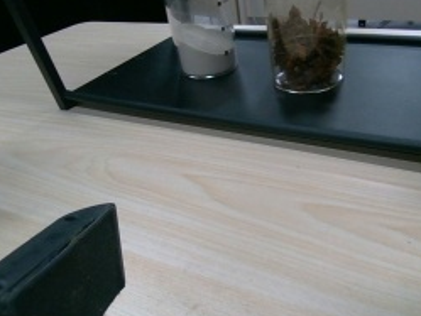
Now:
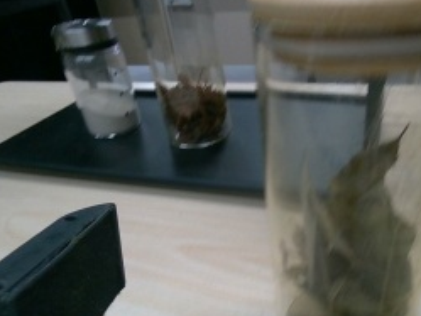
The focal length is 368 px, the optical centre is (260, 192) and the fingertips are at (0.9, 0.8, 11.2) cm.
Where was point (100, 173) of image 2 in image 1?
[202, 116]
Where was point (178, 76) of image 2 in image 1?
[290, 9]
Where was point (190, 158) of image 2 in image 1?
[299, 104]
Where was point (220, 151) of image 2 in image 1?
[335, 98]
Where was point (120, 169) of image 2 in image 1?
[222, 113]
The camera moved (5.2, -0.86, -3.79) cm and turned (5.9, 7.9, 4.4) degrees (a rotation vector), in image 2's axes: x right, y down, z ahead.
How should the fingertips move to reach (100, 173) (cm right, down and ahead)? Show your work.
Match in image 1: (202, 116)
Lens distortion: small
With the camera's turn undone = (202, 116) rotated by (-5.9, -7.9, -4.4) degrees = (145, 160)
Disparity in x = 145 - 100 = 45 px
Pixels from centre = 145 - 260 = -115 px
Depth = (focal length · move right - pixels from centre · move ahead) / disparity = (368 · 5.2 - (-115) · (-3.79)) / 45 = (1913.6 - 435.85) / 45 = 1477.75 / 45 = 32.8 cm
Right of the camera = (x - centre x) · depth / focal length = (100 - 260) · 32.8 / 368 = -14.3 cm
Down from the camera = (y - centre y) · depth / focal length = (173 - 192) · 32.8 / 368 = -1.7 cm
Offset = (right, down, depth) - fingertips = (-14.3, -1.7, 32.8) - (0.9, 0.8, 11.2) = (-15.2, -2.5, 21.6) cm
Between the fingers? no
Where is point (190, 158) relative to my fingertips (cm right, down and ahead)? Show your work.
Match in image 1: (299, 104)
Lens distortion: small
With the camera's turn undone = (299, 104) rotated by (-5.9, -7.9, -4.4) degrees = (243, 143)
Disparity in x = 243 - 190 = 53 px
Pixels from centre = 243 - 260 = -17 px
Depth = (focal length · move right - pixels from centre · move ahead) / disparity = (368 · 5.2 - (-17) · (-3.79)) / 53 = (1913.6 - 64.43) / 53 = 1849.17 / 53 = 34.9 cm
Right of the camera = (x - centre x) · depth / focal length = (190 - 260) · 34.9 / 368 = -6.6 cm
Down from the camera = (y - centre y) · depth / focal length = (158 - 192) · 34.9 / 368 = -3.2 cm
Offset = (right, down, depth) - fingertips = (-6.6, -3.2, 34.9) - (0.9, 0.8, 11.2) = (-7.5, -4.0, 23.7) cm
Between the fingers? no
